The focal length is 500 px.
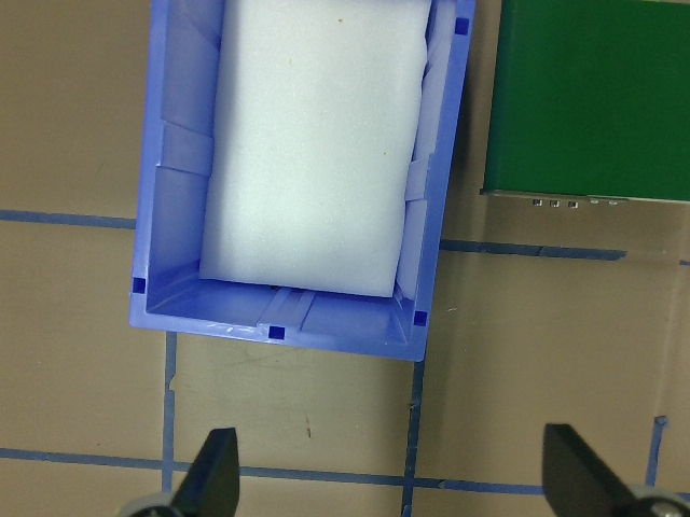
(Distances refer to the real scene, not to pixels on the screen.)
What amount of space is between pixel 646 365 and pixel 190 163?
45.2 cm

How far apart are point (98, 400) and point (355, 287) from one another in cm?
28.3

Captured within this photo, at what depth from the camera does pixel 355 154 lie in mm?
425

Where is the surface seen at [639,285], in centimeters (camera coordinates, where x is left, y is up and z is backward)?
(-27.2, -2.5, -46.7)

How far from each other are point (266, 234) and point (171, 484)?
0.28 metres

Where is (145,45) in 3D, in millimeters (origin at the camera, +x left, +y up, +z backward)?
(185, 193, -451)

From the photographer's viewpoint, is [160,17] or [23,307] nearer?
[160,17]

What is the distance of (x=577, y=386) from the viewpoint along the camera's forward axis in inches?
18.91

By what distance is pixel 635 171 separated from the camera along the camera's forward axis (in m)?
0.39

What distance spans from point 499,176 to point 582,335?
193 millimetres

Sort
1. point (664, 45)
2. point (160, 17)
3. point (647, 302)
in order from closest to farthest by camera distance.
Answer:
point (160, 17) → point (664, 45) → point (647, 302)

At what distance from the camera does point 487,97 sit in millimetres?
450

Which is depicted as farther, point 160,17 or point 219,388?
point 219,388

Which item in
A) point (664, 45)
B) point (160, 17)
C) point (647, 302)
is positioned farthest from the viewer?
point (647, 302)

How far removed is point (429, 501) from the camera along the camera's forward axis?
49.8cm

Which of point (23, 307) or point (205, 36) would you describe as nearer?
point (205, 36)

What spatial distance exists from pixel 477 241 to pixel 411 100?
0.14m

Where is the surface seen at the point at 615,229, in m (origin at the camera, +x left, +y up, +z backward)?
(-0.246, 0.027, -0.462)

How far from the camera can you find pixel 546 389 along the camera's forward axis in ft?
1.58

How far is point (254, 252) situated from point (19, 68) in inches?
10.98

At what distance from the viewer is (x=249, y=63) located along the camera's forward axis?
0.42 meters

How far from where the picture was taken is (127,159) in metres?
0.46

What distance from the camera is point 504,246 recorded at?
46.6 cm
